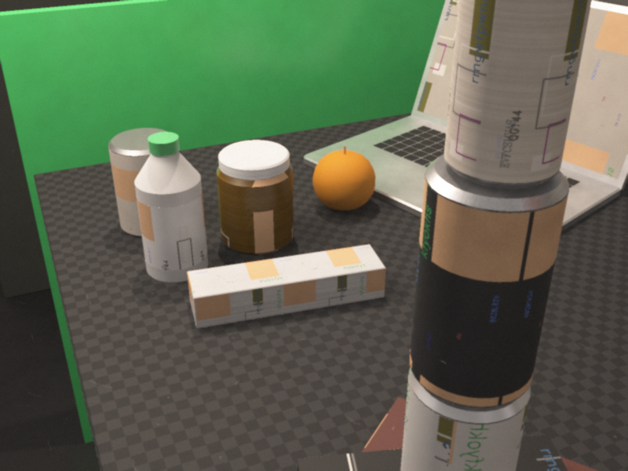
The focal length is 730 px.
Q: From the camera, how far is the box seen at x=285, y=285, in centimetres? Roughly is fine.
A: 70
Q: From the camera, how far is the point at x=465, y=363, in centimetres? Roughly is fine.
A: 36
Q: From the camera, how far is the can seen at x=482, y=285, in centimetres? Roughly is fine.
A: 34
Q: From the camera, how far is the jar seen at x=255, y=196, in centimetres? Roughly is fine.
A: 77
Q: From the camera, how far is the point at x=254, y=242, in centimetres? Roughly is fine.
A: 80
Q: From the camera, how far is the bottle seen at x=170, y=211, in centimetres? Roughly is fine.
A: 73
